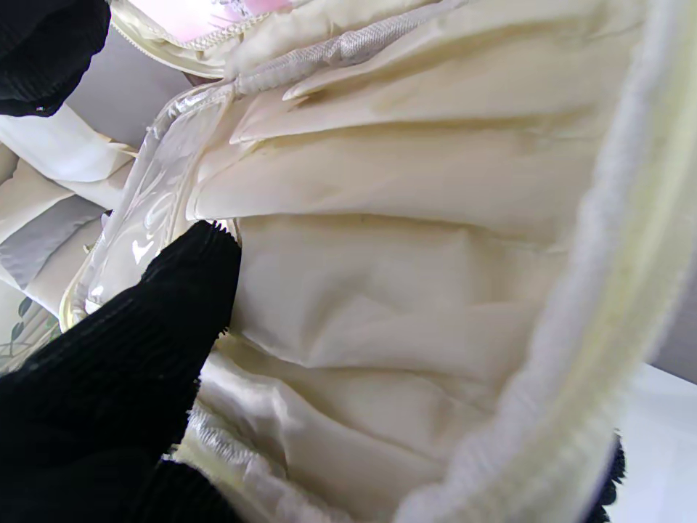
Not the pixel distance, the real one: how far is the spot at pixel (39, 256) from the spot at pixel (14, 234)? Write numbers in words.
eleven centimetres
Quick one: depth of the spot at pixel (102, 192)? Write numbers in words.
seventy-two centimetres
I need the depth offset of the spot at pixel (653, 463) relative to the spot at pixel (691, 295), please. Write numbers in words.
six centimetres
distance camera the spot at pixel (14, 284)
Write numbers in words.
sixty-three centimetres
distance camera the spot at pixel (14, 234)
Write numbers in words.
seventy centimetres
Farther one, the spot at pixel (39, 256) or the spot at pixel (666, 375)?
the spot at pixel (39, 256)
